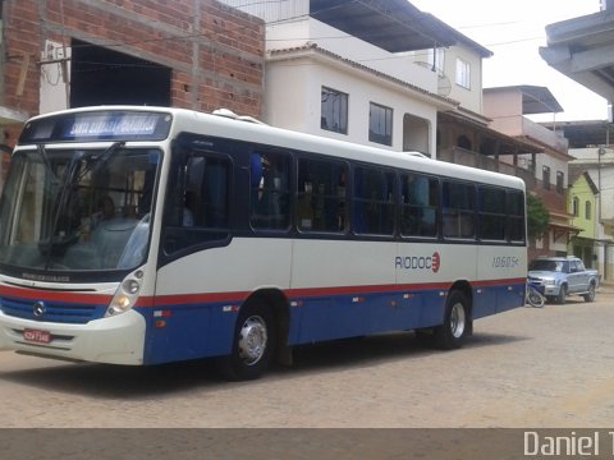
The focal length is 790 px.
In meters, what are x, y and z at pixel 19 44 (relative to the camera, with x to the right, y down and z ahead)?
(-5.69, -3.69, 15.66)

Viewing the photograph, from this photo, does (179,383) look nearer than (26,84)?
Yes

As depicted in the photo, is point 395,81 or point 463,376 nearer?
point 463,376

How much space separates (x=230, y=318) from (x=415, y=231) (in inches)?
175

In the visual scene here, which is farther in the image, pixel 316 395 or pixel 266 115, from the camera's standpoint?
pixel 266 115

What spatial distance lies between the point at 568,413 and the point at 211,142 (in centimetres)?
472

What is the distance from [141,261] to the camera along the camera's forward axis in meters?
7.77

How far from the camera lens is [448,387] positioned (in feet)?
31.3

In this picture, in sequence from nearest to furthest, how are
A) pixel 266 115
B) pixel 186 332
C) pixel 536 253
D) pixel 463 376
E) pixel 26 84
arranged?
pixel 186 332 < pixel 463 376 < pixel 26 84 < pixel 266 115 < pixel 536 253

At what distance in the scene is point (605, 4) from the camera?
644cm

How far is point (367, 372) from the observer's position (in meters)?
10.6

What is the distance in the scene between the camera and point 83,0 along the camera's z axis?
17.1 meters

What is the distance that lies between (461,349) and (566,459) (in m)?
7.27

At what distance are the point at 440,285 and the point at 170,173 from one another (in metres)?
6.32

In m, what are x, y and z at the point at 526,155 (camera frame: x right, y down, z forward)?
(12.17, -4.15, 43.74)

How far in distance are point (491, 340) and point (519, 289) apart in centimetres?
121

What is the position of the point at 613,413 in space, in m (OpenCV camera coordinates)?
(3.22, 1.93, 8.27)

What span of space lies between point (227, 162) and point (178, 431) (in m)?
3.21

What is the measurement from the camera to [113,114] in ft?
27.6

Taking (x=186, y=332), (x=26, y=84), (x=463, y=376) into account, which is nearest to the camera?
(x=186, y=332)

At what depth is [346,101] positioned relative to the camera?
25.3 meters

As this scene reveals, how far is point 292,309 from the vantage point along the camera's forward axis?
967cm

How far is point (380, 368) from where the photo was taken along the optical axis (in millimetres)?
11005
